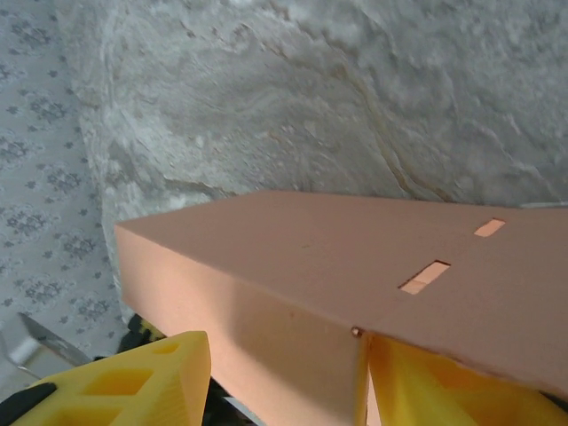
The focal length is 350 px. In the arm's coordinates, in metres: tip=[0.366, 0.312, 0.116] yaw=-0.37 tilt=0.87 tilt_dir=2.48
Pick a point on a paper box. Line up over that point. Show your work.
Paper box: pixel (287, 275)
Spot straight below the gripper: (289, 344)
Gap right in the image ≈ -0.006 m
Gap up in the image ≈ 0.017 m
Image right, in the arm's axes = (cos(yaw), sin(yaw)) = (cos(-0.37), sin(-0.37)) = (0.932, -0.362)
Image up, in the arm's axes = (-sin(yaw), cos(yaw)) = (0.362, 0.932)
Move = gap right * image right + gap up * image up = -0.006 * (0.932, -0.362) + 0.017 * (0.362, 0.932) = (0.001, 0.018) m
New position = tip + move = (0.366, 0.312) + (0.001, 0.018) = (0.367, 0.330) m
Length of the move = sqrt(0.001^2 + 0.018^2) = 0.018 m
Lined up to begin with (within 0.02 m)? 0.018 < 0.02, so yes
